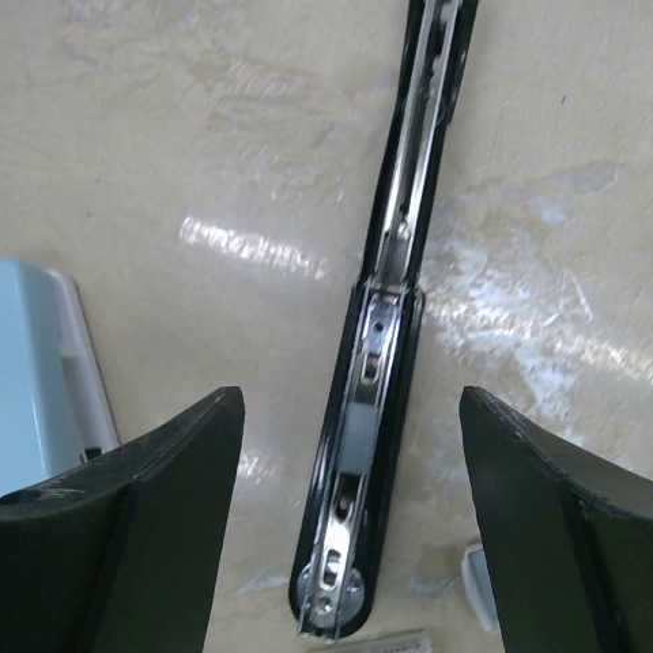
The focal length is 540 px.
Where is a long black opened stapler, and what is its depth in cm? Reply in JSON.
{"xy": [407, 203], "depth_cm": 21.7}
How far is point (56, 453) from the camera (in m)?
0.200
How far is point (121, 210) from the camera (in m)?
0.251
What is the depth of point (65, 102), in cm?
25.7
